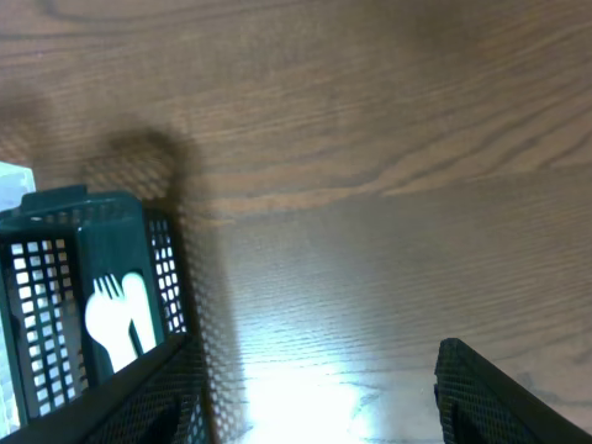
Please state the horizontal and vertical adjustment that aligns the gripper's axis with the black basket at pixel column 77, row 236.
To line the gripper up with the black basket at pixel column 77, row 236 in its own frame, it should move 23.5 cm left and 10.4 cm down.

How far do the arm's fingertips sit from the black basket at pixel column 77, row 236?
The gap between the jaw tips and the black basket at pixel column 77, row 236 is about 37.6 cm.

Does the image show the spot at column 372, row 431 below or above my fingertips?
In the image, the spot at column 372, row 431 is below the fingertips.

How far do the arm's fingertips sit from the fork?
The gap between the jaw tips and the fork is about 35.4 cm.

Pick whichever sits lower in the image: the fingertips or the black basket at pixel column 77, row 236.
The fingertips are lower in the image.

